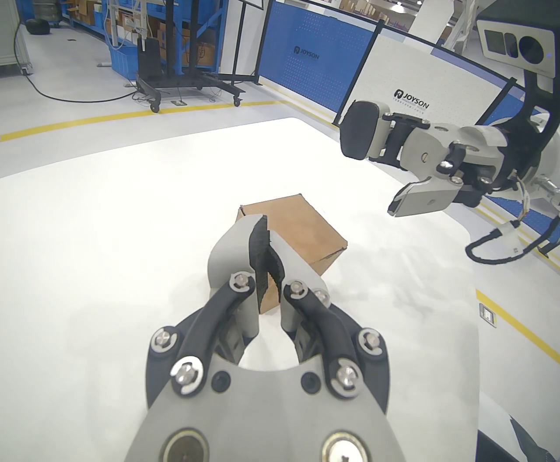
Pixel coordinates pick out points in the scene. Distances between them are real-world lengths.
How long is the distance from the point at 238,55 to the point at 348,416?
12.531ft

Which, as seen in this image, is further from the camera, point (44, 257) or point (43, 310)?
point (44, 257)

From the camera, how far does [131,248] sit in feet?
0.713

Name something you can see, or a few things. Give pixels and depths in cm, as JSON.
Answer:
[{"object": "carton", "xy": [302, 228], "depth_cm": 19.6}]

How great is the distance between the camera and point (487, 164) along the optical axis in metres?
0.148

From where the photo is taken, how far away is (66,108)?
1.468 meters

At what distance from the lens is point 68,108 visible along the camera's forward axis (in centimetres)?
147.4

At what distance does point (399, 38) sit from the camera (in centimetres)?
214.7

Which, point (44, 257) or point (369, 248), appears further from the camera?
point (369, 248)

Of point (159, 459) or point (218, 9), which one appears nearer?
point (159, 459)

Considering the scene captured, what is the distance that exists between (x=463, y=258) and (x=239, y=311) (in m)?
0.534

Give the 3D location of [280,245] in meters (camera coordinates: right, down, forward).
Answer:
(0.007, 0.006, 0.115)

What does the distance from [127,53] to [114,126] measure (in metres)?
1.201

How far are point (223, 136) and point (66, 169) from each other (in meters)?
0.279

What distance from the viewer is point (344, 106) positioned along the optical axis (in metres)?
2.766

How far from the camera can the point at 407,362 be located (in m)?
0.228

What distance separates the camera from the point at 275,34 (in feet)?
9.237

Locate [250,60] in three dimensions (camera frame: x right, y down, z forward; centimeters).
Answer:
(-25.5, -264.5, 305.3)
